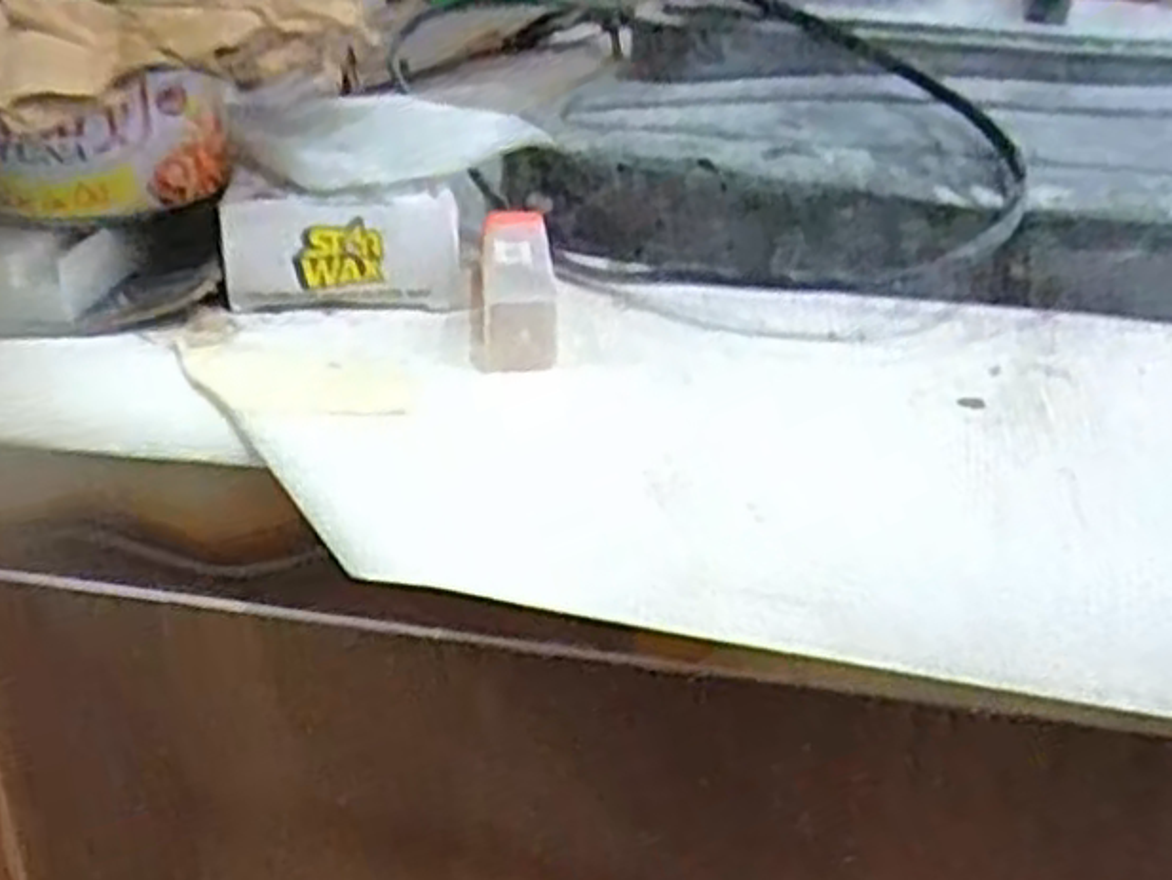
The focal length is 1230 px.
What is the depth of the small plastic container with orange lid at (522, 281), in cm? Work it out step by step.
Edges: (516, 210), (516, 371)
Actual size ≈ 4.2 cm
Size in pixels = 371 − 210 = 161 px
Distance = focal length × actual size / size in pixels = 1230 × 4.2 / 161 = 32.1 cm
